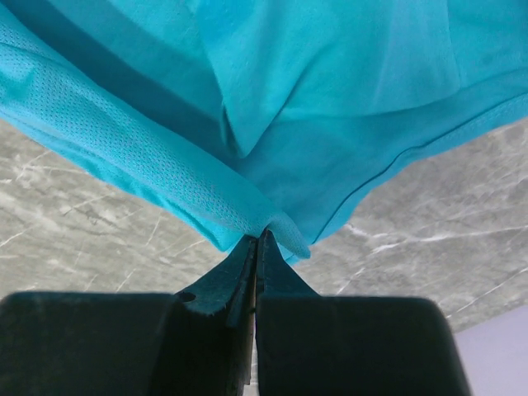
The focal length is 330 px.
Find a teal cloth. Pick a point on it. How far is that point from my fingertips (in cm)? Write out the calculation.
Where the fingertips would meet: at (258, 236), depth ≈ 14.9 cm
Teal cloth: at (250, 115), depth ≈ 17.4 cm
Forward = object depth − fingertip depth = 17.4 − 14.9 = 2.5 cm
Right of the fingertips ≈ -0.5 cm
Down from the fingertips ≈ -6.1 cm
Straight-line distance = √(forward² + right² + down²) = √(2.5² + (-0.5)² + (-6.1)²) = 6.6 cm
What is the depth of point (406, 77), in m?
0.168
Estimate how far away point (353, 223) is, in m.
0.245
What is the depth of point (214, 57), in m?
0.153
